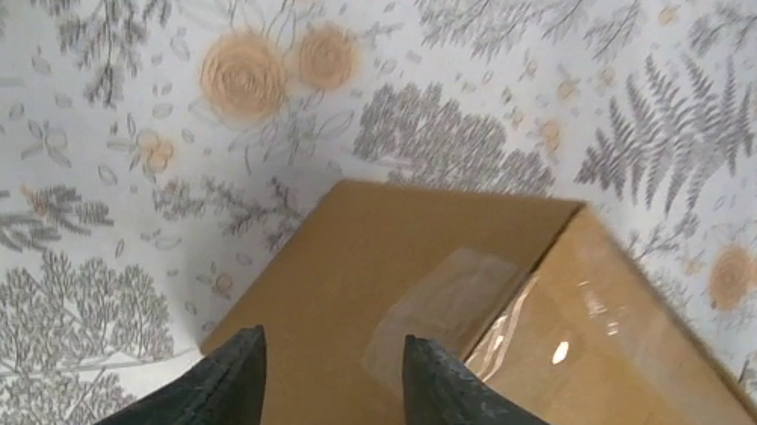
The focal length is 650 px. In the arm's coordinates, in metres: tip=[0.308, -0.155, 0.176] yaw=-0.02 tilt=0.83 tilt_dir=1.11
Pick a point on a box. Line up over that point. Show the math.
Box: pixel (494, 274)
Going straight down, the gripper lands at: (184, 265)
Error right in the picture ≈ 0.058 m
Error up in the picture ≈ 0.013 m
Picture right, in the arm's axes = (cos(yaw), sin(yaw)) = (cos(-0.02), sin(-0.02)) = (1.000, -0.020)
Picture up, in the arm's axes = (-sin(yaw), cos(yaw)) = (0.020, 1.000)
Move = error right × picture right + error up × picture up = 0.058 × (1.000, -0.020) + 0.013 × (0.020, 1.000) = (0.058, 0.012) m
New position = tip + move = (0.308, -0.155) + (0.058, 0.012) = (0.366, -0.143) m
Length of the move = √(0.058² + 0.012²) = 0.059 m
Lined up to begin with (within 0.02 m)? 0.059 ≥ 0.02, so no
